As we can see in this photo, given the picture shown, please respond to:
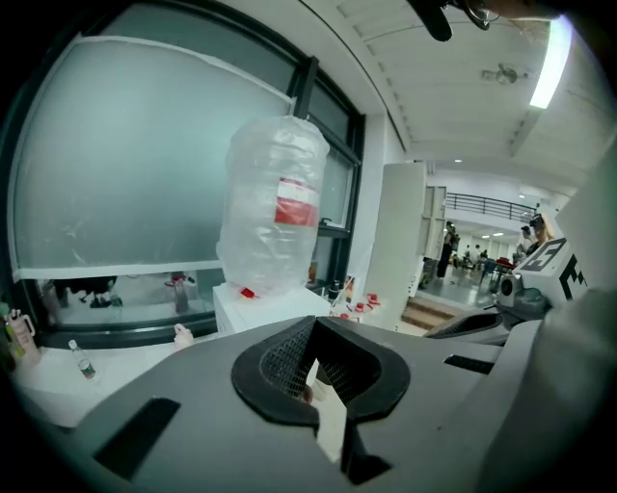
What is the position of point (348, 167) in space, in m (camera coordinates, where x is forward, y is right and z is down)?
(1.482, 0.407, -0.870)

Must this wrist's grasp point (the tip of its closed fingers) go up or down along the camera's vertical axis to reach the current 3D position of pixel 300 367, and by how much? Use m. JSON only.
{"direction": "down", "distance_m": 0.025}

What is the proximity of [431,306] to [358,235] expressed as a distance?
1.66m

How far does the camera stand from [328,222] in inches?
50.31

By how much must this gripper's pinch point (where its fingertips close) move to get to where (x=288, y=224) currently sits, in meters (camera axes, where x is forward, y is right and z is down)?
(0.216, -0.060, -0.099)

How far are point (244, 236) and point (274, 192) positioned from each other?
11.6 centimetres

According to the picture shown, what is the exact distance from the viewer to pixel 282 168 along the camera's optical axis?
294 mm

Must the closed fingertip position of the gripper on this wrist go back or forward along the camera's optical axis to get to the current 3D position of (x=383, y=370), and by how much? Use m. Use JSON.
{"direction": "back", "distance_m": 0.068}

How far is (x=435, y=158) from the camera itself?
191.0 cm

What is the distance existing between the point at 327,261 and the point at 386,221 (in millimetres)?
796

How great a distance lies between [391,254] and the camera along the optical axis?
4.321 feet

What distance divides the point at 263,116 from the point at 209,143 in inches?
16.30

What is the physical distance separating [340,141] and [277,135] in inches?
47.55

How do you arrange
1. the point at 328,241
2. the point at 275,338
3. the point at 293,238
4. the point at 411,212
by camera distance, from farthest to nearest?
the point at 328,241 → the point at 411,212 → the point at 293,238 → the point at 275,338

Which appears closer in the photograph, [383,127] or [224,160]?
[224,160]

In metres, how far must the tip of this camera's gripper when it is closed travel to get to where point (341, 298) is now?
1.27

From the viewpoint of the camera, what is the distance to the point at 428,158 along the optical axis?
1.99 metres

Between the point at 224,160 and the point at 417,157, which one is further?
the point at 417,157

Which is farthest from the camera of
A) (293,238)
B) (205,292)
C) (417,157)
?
(417,157)

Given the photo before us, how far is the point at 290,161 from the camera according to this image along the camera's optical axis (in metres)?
0.30

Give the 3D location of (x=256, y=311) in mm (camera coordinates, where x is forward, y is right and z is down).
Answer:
(335, -138, 167)

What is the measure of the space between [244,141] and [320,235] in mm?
991

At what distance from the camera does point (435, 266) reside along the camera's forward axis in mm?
2707

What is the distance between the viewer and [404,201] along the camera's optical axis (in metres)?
1.24

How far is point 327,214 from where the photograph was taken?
1.35 metres

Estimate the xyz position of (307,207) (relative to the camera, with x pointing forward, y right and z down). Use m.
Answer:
(0.352, -0.012, -0.093)

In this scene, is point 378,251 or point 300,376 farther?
point 378,251
